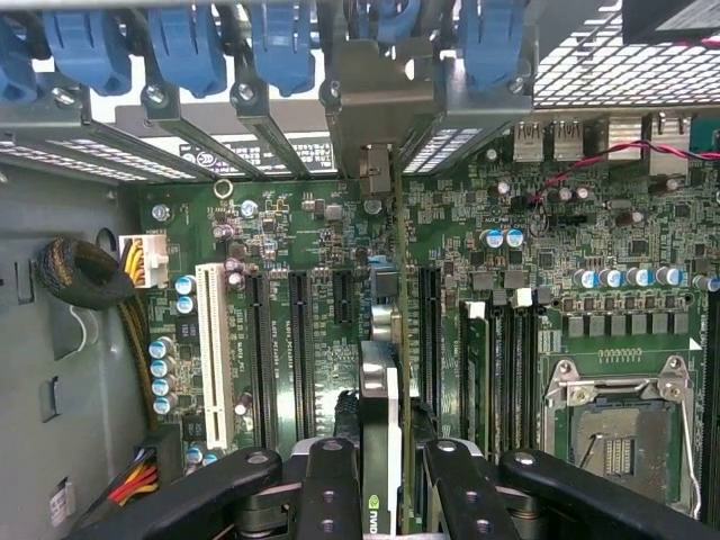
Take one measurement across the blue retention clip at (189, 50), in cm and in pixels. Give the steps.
Actual size ≈ 1.3 cm
Edges: (156, 58), (220, 43)
Size in pixels = √((220 − 156)² + (58 − 43)²) = 66 px
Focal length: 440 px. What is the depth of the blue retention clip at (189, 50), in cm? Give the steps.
Depth = focal length × actual size / size in pixels = 440 × 1.3 / 66 = 8.7 cm
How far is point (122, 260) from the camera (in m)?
0.184
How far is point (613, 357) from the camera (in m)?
0.217
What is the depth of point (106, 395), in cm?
18.9
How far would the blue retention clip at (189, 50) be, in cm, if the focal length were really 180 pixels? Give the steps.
Depth = focal length × actual size / size in pixels = 180 × 1.3 / 66 = 3.5 cm
